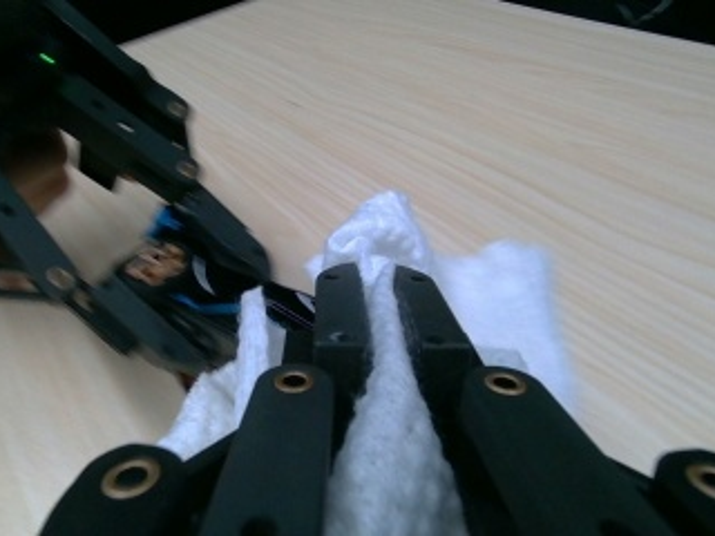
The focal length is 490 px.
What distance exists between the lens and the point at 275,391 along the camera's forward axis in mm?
67

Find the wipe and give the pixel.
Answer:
(474, 324)

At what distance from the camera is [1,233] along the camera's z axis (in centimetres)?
12.4

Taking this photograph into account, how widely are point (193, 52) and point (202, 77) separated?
59 millimetres

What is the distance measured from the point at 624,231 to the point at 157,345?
8.38 inches

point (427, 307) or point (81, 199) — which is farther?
point (81, 199)

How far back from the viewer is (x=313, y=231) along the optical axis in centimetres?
24.8

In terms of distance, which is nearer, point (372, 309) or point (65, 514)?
point (65, 514)

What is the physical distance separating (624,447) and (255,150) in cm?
24.5

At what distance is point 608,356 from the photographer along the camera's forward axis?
0.191 meters

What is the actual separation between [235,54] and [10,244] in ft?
1.121

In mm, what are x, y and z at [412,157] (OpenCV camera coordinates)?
(32, -65, 289)

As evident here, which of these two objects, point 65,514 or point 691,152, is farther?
point 691,152

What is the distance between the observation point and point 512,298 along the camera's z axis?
8.14 inches

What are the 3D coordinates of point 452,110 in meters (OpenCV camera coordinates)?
(0.062, -0.104, 0.325)

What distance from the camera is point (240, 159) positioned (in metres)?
0.298

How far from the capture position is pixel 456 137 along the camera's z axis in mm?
302

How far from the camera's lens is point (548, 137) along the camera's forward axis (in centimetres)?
29.8
